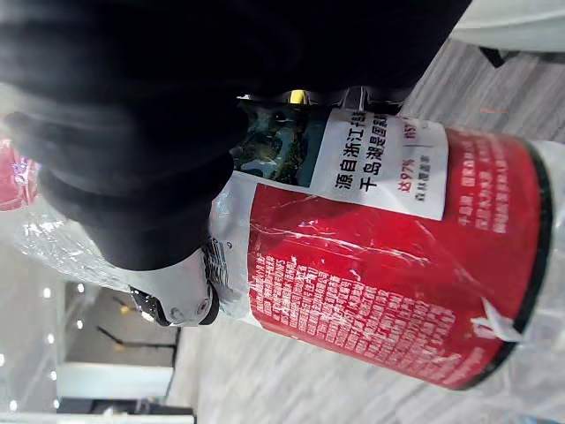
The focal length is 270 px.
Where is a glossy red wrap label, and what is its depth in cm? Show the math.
Pixel: (387, 289)
Edge pixels: (249, 244), (534, 265)
Span in the image = √((534 - 249)² + (265 - 244)²) = 286 px
Physical span ≈ 7.6 cm
Distance from the camera = focal length × physical span / span in the image = 270 × 7.6 / 286 = 7.2 cm
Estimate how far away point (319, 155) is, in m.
0.07
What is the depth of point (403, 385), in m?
0.71
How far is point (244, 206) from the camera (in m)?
0.07
